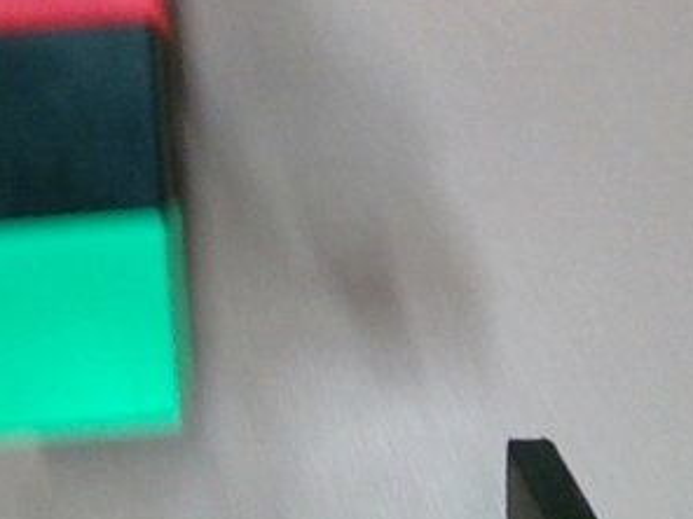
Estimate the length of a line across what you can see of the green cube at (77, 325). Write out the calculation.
Real span ~ 3.7 cm
Edge pixels: (69, 216), (86, 437)
Span in the image = sqrt((86 - 69)**2 + (437 - 216)**2) = 222 px
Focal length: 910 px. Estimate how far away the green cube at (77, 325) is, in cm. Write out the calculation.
Distance = focal length * real span / span in the image = 910 * 3.7 / 222 = 15.2 cm
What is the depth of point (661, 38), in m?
0.202
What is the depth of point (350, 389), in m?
0.196
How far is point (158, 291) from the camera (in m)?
0.152
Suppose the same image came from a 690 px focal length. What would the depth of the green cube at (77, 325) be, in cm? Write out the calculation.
Distance = focal length * real span / span in the image = 690 * 3.7 / 222 = 11.5 cm
